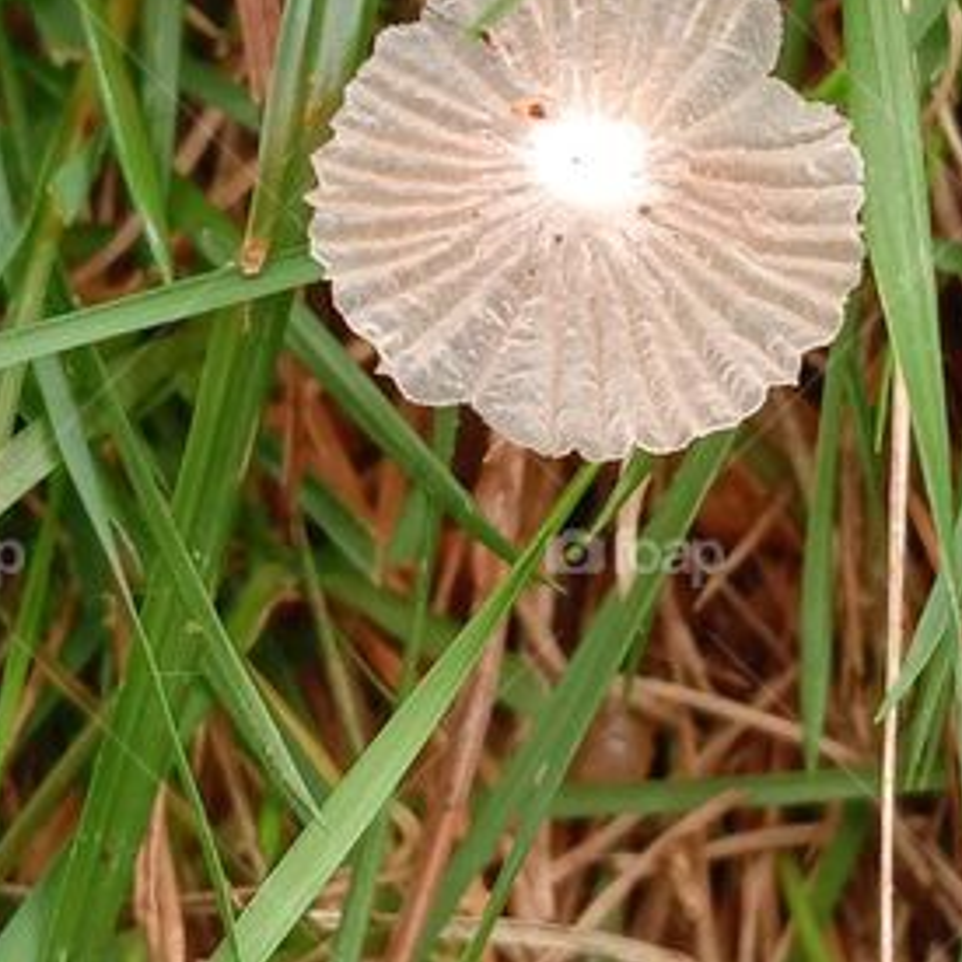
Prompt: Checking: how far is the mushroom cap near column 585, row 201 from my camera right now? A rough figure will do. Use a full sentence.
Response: The mushroom cap near column 585, row 201 lies at roughly 17 centimeters from the camera.

